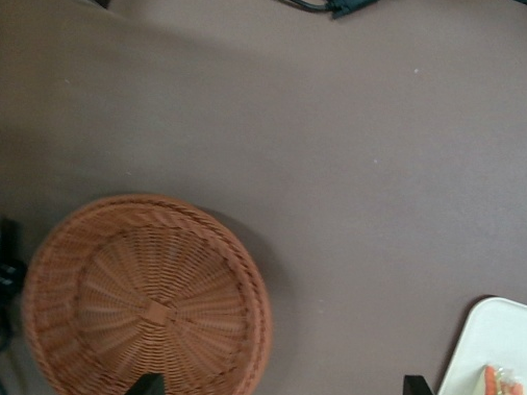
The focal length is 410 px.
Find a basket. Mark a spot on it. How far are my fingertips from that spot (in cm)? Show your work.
Where the fingertips would meet: at (287, 378), depth: about 16.3 cm
Basket: at (142, 286), depth: about 49.7 cm
Ahead = object depth - fingertip depth = 49.7 - 16.3 = 33.4 cm
Right of the fingertips: about -20.4 cm
Down from the fingertips: about -0.7 cm
Total distance = sqrt(ahead^2 + right^2 + down^2) = sqrt(33.4^2 + (-20.4)^2 + (-0.7)^2) = 39.1 cm
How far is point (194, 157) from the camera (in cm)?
48.8
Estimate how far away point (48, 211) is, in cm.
50.4
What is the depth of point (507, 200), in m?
0.481
